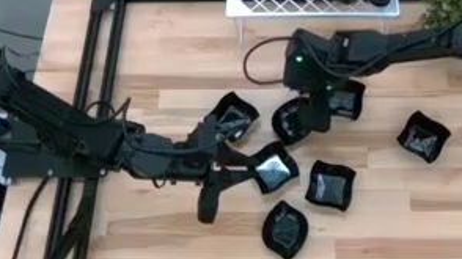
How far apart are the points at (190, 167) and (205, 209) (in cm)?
7.4
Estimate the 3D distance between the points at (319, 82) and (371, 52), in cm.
16.4
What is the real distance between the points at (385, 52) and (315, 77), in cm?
18.4
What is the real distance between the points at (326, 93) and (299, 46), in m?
0.145
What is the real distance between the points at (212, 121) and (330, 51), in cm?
25.0
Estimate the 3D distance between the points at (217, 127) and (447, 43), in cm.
42.9
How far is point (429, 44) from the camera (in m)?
0.757
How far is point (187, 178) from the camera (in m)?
0.855
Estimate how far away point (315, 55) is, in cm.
89.0
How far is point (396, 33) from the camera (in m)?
0.813
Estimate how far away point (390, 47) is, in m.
0.807
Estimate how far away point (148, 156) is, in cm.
76.1
